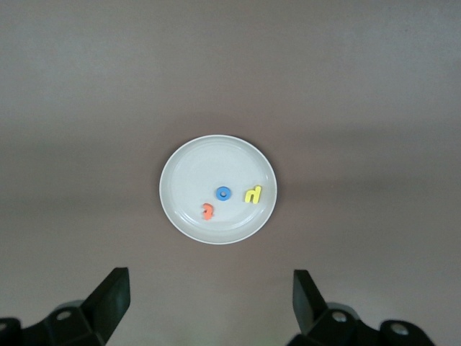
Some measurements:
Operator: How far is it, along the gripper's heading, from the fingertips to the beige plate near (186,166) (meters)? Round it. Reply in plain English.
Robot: In the gripper's forward direction, the gap from the tips to the beige plate near (186,166) measures 0.32 m.
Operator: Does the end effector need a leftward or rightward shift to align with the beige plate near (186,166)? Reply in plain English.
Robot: Horizontally, the beige plate near (186,166) is offset from the gripper to the left.
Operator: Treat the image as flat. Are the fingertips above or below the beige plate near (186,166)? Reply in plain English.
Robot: The fingertips appear below the beige plate near (186,166) in the image.
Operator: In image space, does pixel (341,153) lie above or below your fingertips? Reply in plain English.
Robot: In the photo, pixel (341,153) is above the fingertips.
